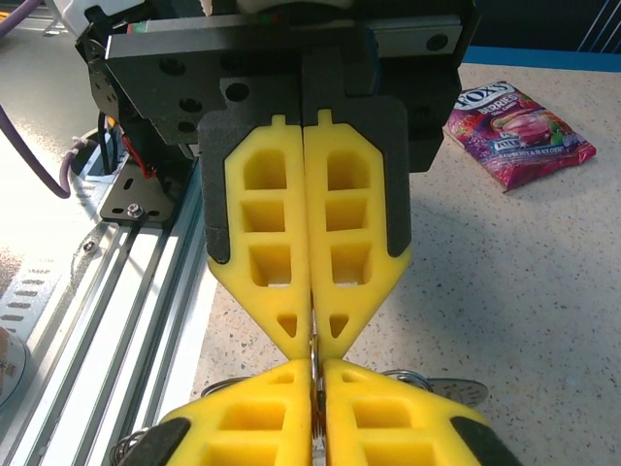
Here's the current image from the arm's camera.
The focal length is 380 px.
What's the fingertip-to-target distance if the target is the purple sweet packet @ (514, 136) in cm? About 40.7 cm straight-line.
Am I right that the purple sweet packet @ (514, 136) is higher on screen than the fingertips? Yes.
